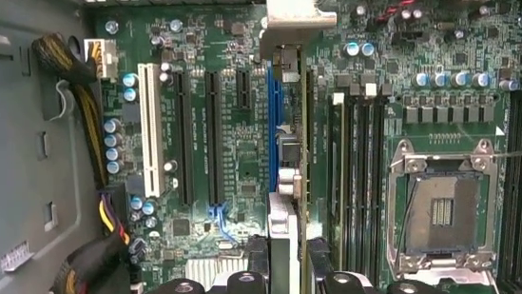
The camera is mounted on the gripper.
Compared with the green motherboard at (199, 46), which side is the square metal-framed processor socket on in the image, left or right? Answer: right
With fingers that open to 52 mm, is the square metal-framed processor socket too wide for the gripper to close around it? Return a boolean. Answer: True
Given the location of the square metal-framed processor socket at (441, 208), what camera-frame translation (left/right, up/down, forward/back) would bring the black parallel memory strips at (360, 160) to it? (in mm) Count left and up and forward as positive. Answer: (-59, -35, +8)
Vertically in the image, from the square metal-framed processor socket to the green motherboard at (199, 46): up or down? Answer: up
